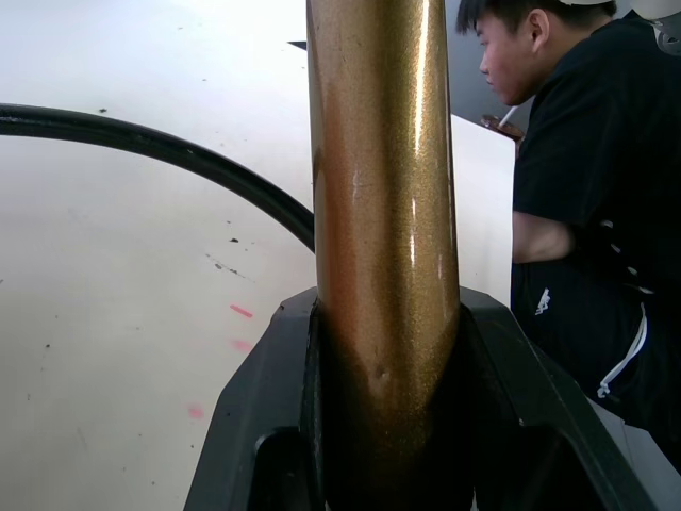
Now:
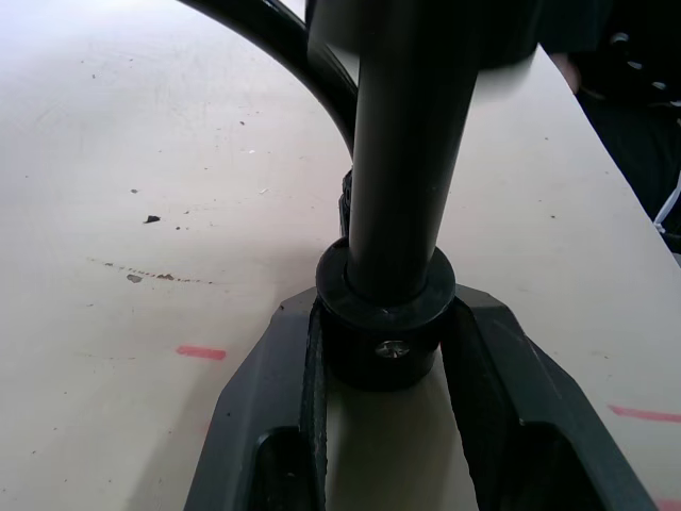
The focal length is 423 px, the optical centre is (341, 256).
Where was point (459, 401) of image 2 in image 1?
on the gripper
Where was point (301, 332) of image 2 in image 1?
on the gripper
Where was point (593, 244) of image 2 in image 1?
hidden
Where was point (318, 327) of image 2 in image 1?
on the gripper
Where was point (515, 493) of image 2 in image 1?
on the gripper
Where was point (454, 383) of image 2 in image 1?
on the gripper
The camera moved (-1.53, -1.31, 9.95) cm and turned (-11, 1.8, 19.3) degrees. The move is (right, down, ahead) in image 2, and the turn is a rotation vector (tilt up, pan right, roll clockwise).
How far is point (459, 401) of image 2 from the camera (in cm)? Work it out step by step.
Match in image 1: it moves with the camera, so can't triangulate
Estimated depth ≈ 7.8 cm
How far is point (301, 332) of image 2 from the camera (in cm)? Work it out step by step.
Match in image 1: it moves with the camera, so can't triangulate
Estimated depth ≈ 7.3 cm
